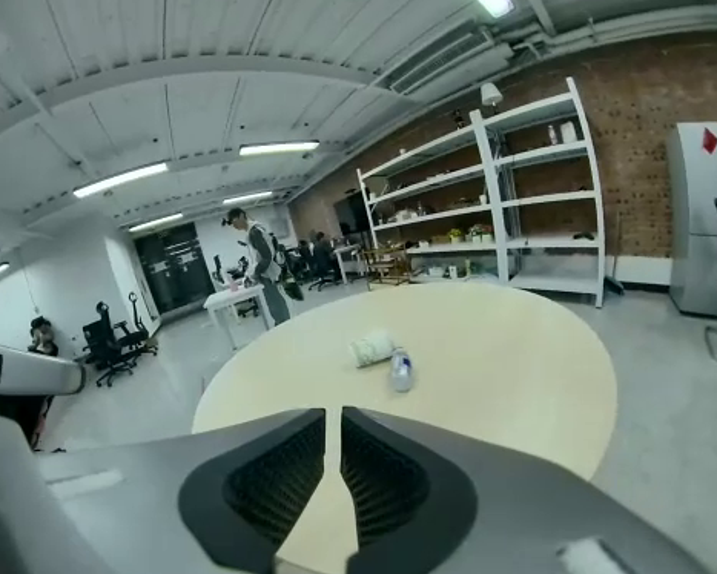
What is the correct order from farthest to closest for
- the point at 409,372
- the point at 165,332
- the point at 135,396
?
the point at 165,332, the point at 135,396, the point at 409,372

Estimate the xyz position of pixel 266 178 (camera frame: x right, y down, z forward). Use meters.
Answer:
(-2.205, -2.670, 5.131)

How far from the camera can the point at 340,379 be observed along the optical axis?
1.580 feet

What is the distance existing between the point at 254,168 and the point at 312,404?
5.138m

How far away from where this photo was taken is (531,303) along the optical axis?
1.958ft

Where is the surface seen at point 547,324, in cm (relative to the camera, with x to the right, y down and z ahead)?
(45.4, 8.5, 47.5)

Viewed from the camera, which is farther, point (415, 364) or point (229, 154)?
point (229, 154)

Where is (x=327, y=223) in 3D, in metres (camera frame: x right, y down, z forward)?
(-0.784, -1.665, 5.900)

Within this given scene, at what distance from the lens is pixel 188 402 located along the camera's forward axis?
1.621 metres

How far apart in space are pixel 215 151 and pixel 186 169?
0.538m

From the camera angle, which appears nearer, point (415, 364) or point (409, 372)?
point (409, 372)

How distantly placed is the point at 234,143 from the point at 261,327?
2.885m

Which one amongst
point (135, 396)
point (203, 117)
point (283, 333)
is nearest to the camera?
point (283, 333)

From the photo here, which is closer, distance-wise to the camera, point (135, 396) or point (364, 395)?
point (364, 395)

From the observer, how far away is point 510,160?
187.4cm

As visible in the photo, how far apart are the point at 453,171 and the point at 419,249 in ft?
3.898

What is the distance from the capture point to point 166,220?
3.957 m

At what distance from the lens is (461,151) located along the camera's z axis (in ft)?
8.976

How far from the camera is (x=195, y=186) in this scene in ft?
12.892

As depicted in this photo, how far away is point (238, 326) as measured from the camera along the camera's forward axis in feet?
11.826

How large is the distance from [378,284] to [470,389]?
3244 mm

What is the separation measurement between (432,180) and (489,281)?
4.502 ft

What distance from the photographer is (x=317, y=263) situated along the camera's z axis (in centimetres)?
469.0
